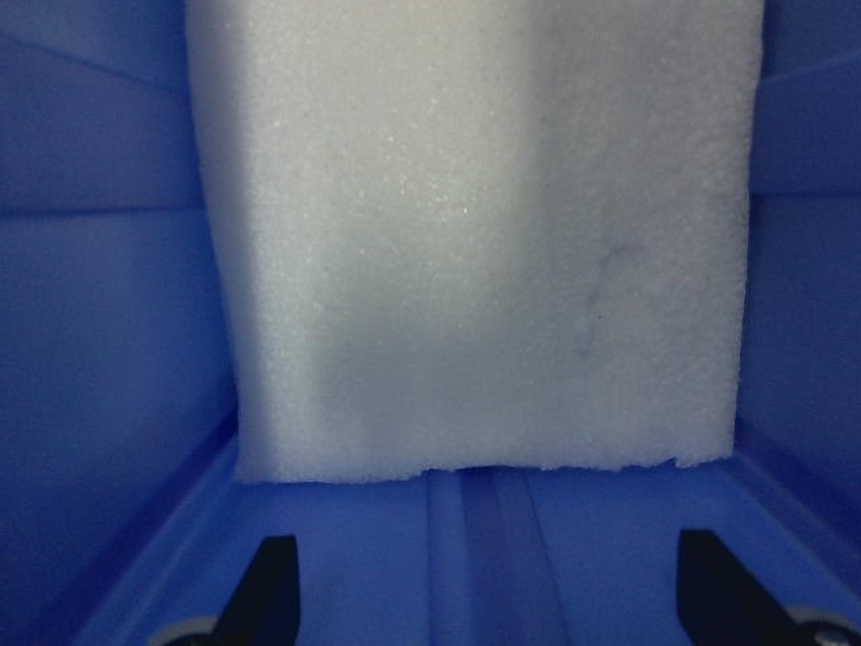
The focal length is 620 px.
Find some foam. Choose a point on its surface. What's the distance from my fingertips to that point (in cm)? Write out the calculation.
Where the fingertips would meet: pixel (482, 549), depth: about 16.0 cm
Foam: pixel (476, 202), depth: about 18.9 cm
Forward = object depth - fingertip depth = 18.9 - 16.0 = 2.9 cm
Right of the fingertips: about 0.0 cm
Down from the fingertips: about -9.5 cm
Total distance = sqrt(forward^2 + right^2 + down^2) = sqrt(2.9^2 + 0.0^2 + (-9.5)^2) = 9.9 cm
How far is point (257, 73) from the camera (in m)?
0.181
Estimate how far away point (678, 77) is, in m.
0.183
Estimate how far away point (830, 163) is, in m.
0.154
